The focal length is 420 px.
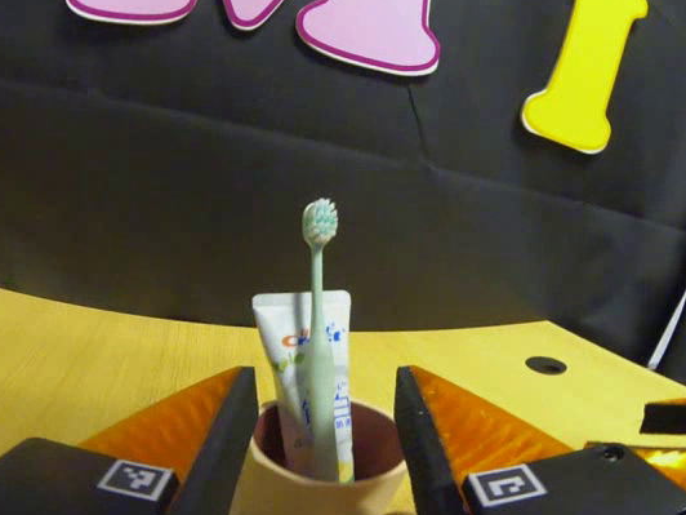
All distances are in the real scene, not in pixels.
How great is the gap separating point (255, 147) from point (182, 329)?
232 mm

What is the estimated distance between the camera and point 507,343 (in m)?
0.504

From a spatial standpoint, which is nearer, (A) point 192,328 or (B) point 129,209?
(B) point 129,209

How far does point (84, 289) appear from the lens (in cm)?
37.8

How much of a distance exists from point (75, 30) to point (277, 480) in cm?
39.2

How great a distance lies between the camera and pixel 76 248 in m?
0.351

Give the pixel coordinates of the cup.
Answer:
(316, 510)

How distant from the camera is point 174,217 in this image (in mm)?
365

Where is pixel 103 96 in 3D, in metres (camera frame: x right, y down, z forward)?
(-0.209, -0.149, 0.287)

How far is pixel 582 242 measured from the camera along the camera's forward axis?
531 millimetres

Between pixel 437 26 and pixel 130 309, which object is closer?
pixel 437 26

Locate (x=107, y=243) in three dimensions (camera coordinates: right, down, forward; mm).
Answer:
(-229, -7, 358)

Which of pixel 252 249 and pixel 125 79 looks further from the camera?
pixel 252 249

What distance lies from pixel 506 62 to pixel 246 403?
442 mm

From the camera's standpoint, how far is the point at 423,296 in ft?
1.596

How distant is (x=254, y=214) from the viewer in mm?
387

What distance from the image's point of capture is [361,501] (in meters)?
0.161

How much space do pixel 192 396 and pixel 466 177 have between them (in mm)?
389
